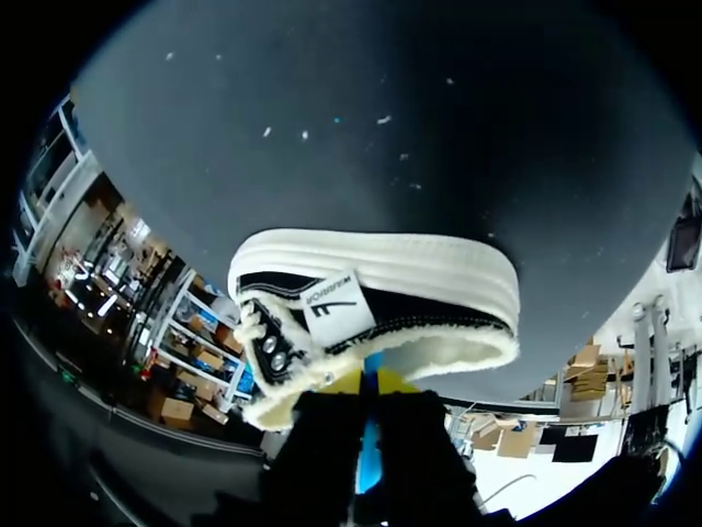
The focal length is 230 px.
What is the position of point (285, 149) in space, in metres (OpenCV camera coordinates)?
(-0.040, -0.066, 0.097)

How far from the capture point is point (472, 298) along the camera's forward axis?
9.8 centimetres

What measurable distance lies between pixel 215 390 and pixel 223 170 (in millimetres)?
3229

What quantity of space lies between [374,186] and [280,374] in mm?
108

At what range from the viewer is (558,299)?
11.5cm

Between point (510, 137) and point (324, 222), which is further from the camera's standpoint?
point (324, 222)

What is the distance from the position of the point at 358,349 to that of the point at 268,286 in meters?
0.088

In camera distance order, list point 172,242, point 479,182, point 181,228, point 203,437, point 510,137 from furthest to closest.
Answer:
point 203,437, point 172,242, point 181,228, point 479,182, point 510,137

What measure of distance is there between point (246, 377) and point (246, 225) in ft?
10.539

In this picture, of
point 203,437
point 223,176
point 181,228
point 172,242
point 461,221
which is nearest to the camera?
point 461,221

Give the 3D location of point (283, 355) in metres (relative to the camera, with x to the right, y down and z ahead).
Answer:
(-0.047, 0.042, 0.120)

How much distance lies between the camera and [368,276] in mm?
120

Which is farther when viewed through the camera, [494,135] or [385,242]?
[385,242]

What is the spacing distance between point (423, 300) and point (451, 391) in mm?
548

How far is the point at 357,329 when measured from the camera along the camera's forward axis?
4.37 inches

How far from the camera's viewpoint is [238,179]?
12.6 centimetres

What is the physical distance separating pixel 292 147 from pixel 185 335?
2.849 m

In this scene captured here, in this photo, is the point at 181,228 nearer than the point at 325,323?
No

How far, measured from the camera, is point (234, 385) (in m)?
2.457

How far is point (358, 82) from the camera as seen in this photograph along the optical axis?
2.39 inches

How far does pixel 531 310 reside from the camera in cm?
13.6

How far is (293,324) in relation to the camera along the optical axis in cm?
13.0

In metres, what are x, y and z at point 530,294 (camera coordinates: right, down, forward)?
(0.108, 0.009, 0.124)
